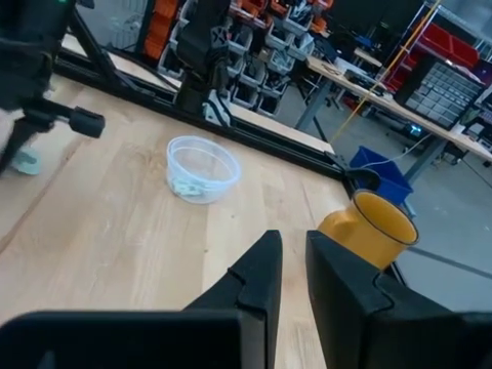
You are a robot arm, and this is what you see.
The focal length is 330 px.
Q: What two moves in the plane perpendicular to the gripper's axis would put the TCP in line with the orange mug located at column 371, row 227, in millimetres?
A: 138 millimeters to the right, 151 millimeters down
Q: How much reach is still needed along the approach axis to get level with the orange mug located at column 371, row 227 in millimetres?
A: Approximately 299 millimeters
